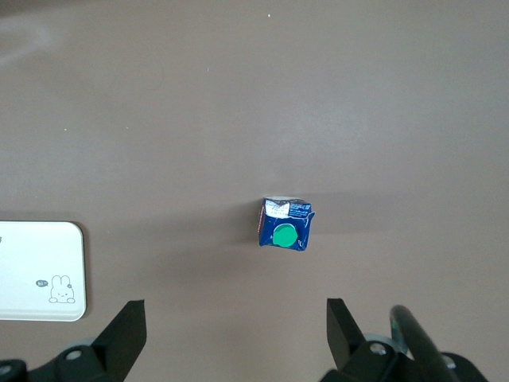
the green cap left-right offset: Right 2.1 inches
